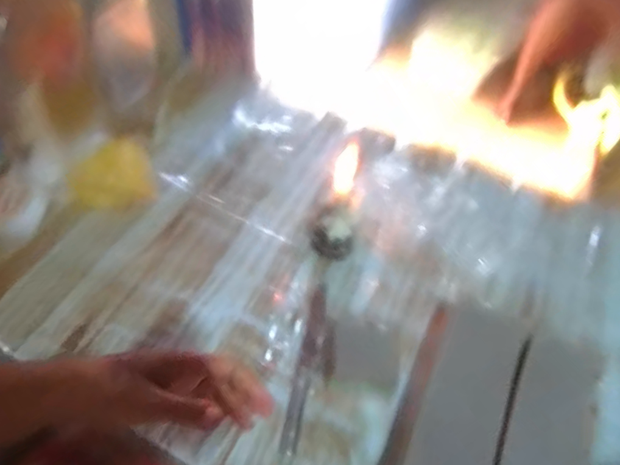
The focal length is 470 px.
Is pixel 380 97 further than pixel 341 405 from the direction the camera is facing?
Yes

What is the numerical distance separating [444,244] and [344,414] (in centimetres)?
26.2

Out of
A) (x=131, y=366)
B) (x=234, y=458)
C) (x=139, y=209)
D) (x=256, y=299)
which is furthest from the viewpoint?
(x=139, y=209)

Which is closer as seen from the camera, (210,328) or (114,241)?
(210,328)

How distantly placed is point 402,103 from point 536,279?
1468 mm

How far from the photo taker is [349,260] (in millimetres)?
608

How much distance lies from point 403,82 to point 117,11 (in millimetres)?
1487

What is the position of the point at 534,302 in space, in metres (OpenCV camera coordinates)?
(0.278, 0.087, 0.582)

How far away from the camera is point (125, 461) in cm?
56.7

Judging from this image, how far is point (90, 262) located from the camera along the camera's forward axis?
1.891 ft

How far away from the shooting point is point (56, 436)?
555 millimetres

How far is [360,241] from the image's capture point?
0.62 meters

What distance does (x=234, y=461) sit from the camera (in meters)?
0.44

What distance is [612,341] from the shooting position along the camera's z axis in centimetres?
55.4

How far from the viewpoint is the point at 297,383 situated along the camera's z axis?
0.49 metres

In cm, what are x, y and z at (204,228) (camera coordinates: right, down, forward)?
(-14.4, -0.5, 63.3)

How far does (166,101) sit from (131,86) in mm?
63

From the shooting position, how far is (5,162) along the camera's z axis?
0.61 metres

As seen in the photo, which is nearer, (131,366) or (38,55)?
(131,366)

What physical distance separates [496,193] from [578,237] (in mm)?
128

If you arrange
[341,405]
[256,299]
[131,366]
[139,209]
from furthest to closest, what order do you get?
[139,209], [256,299], [341,405], [131,366]

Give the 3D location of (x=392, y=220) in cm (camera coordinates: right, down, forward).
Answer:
(11.1, -1.5, 63.4)

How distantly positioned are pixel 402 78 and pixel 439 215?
1.51m
